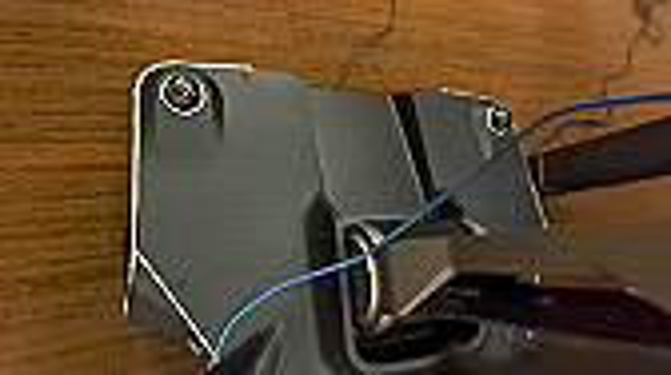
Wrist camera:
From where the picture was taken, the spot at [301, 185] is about 48.2 centimeters away.
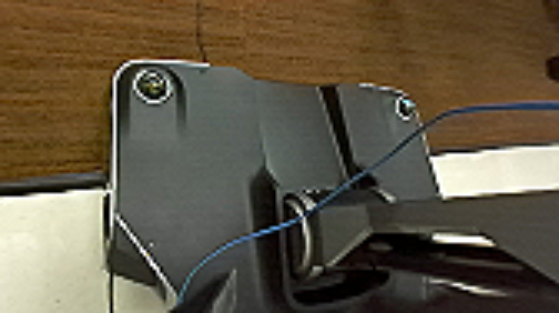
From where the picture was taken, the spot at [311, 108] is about 64.8 centimeters away.
